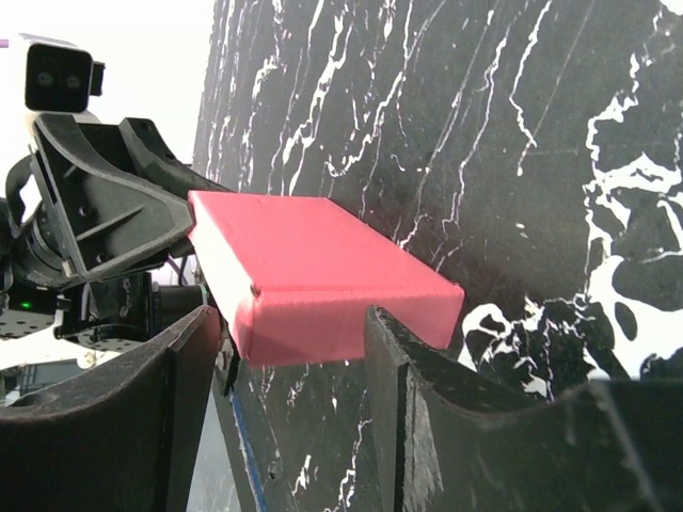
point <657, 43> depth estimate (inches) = 5
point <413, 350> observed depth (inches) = 4
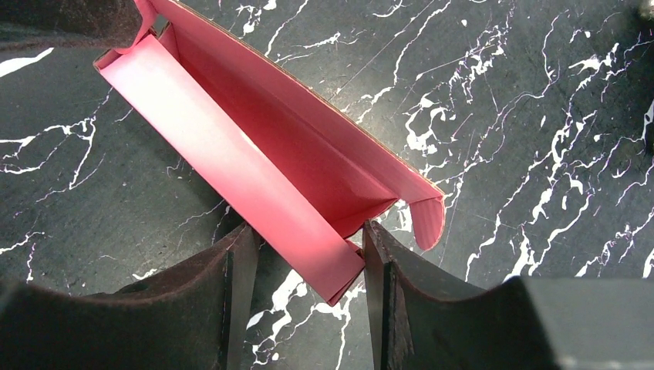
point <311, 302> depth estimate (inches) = 8
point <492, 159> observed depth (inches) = 10
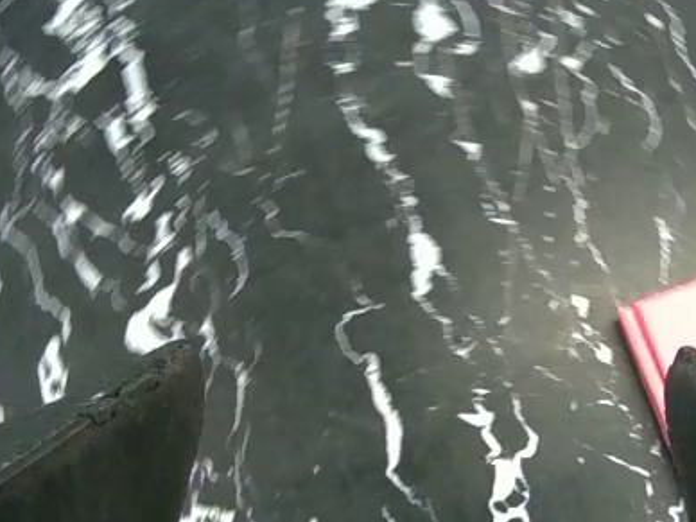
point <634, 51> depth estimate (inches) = 13
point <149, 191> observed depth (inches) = 15
